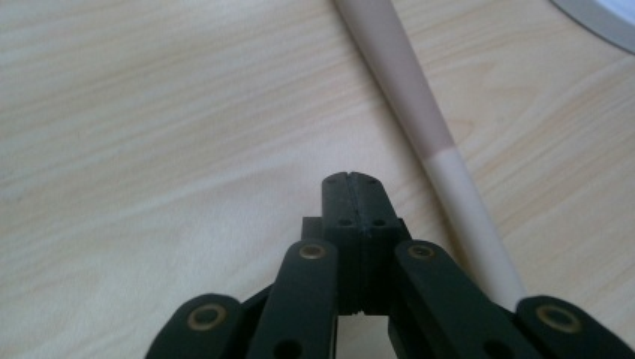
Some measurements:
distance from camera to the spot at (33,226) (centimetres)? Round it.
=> roughly 12 centimetres
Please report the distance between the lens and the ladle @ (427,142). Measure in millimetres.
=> roughly 130 millimetres
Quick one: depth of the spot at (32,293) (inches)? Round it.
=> roughly 4 inches
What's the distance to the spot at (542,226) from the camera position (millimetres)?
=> roughly 136 millimetres
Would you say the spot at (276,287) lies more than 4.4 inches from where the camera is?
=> no
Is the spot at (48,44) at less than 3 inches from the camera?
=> no
